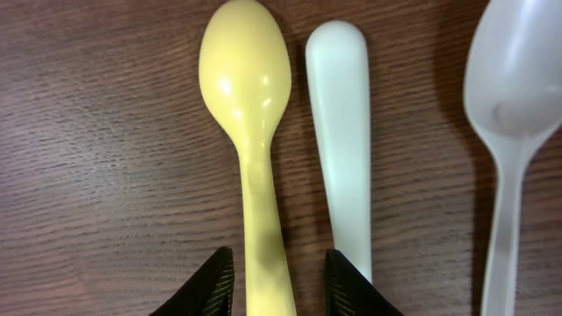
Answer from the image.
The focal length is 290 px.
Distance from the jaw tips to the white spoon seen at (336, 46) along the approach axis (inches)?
1.4 in

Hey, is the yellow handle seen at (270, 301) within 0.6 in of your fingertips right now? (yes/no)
No

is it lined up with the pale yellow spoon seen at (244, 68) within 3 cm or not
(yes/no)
No

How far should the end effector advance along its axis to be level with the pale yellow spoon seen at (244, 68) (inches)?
1.1 in

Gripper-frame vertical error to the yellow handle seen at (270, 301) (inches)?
1.0 in down

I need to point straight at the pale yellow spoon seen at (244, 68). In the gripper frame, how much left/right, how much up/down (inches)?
0.5 in left, 2.3 in up

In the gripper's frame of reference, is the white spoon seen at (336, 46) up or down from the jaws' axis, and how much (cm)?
6.5 cm up

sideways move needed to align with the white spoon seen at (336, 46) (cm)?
2.1 cm right

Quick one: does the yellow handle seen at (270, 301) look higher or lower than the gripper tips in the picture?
Lower

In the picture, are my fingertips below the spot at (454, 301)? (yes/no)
No

